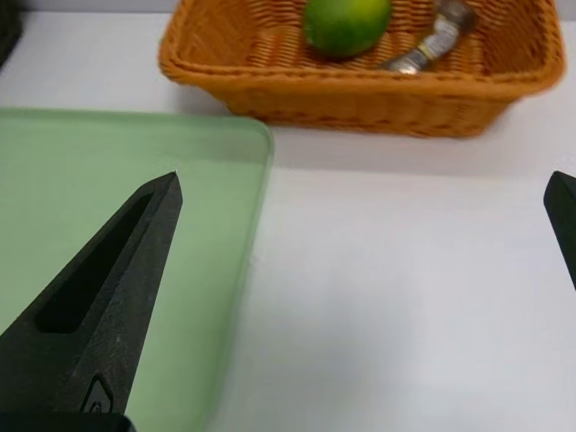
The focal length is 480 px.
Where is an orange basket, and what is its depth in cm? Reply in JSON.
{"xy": [236, 53], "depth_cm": 44.9}
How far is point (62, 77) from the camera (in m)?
0.489
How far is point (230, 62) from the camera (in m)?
0.439
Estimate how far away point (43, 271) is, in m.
0.359
